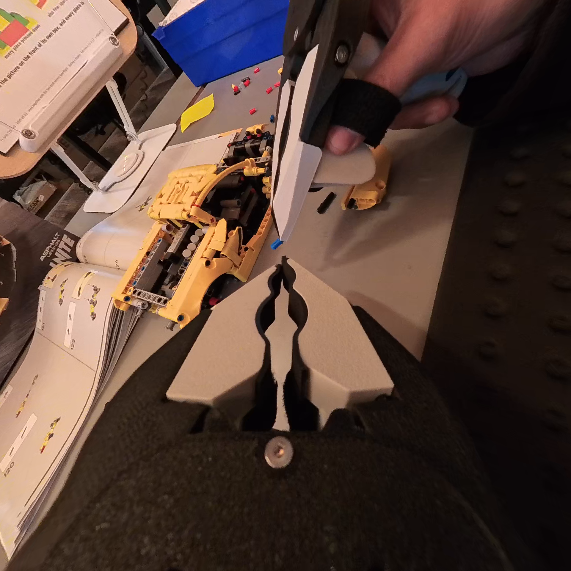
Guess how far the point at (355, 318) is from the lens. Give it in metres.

I'd estimate 0.091 metres.

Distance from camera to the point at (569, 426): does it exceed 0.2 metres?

No

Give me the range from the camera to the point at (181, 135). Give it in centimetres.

The camera is 45.2 centimetres from the point at (181, 135).

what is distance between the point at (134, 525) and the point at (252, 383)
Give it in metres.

0.034 metres or so.

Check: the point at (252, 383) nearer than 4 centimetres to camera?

No

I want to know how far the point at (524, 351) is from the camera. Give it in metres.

Depth: 0.112 metres.

